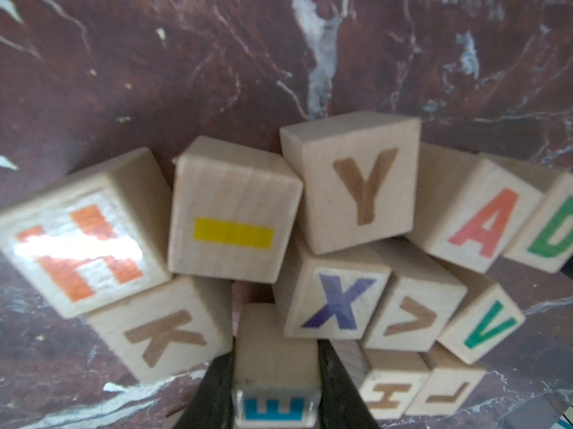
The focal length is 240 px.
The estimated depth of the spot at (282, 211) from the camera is 61 millimeters.
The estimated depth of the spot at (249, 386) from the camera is 73 millimeters.
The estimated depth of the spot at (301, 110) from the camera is 81 millimeters.
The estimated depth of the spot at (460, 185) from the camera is 72 millimeters.
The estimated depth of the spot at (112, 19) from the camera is 62 millimeters.
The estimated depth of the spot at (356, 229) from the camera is 68 millimeters.
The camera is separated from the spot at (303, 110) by 82 millimeters.
